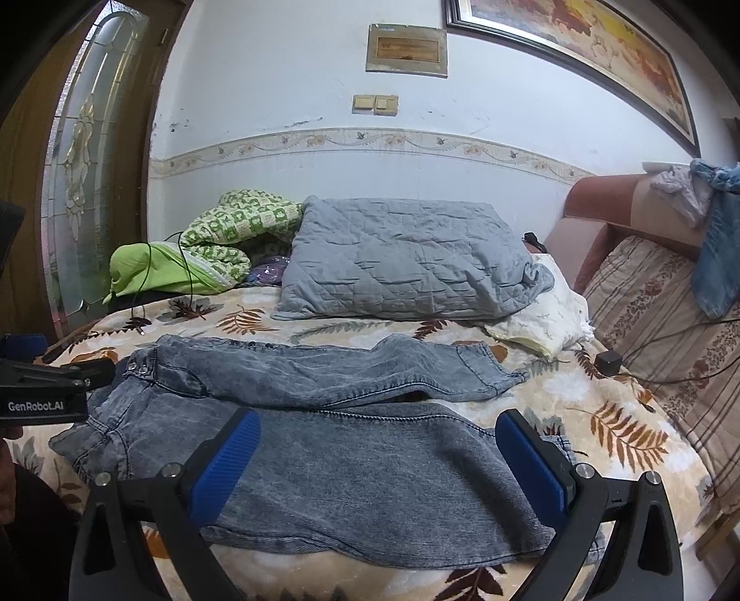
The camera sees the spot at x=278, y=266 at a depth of 32.3 in.
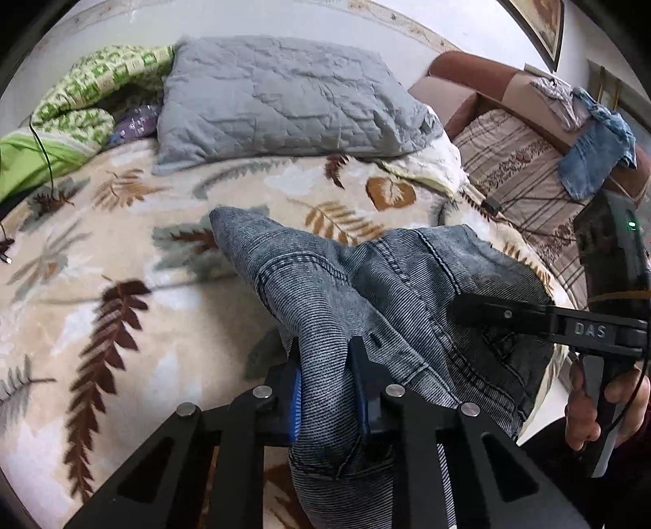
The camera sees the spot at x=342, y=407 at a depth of 3.7 in.
